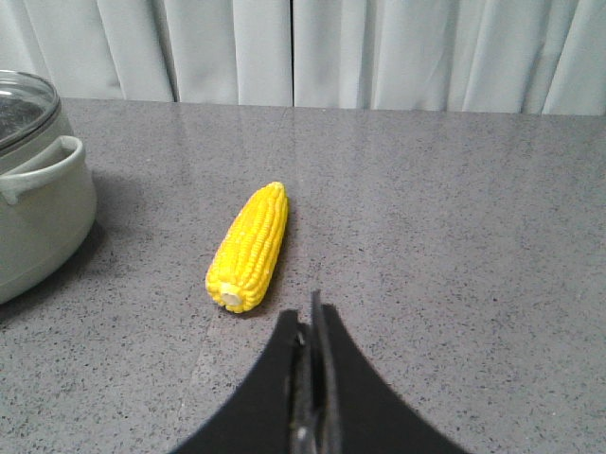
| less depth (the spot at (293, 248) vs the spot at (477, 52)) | spot at (293, 248) |
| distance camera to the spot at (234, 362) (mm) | 352 |
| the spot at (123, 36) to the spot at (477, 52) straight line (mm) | 528 |
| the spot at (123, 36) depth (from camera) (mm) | 715 |
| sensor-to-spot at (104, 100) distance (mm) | 782 |
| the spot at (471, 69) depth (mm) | 700 |
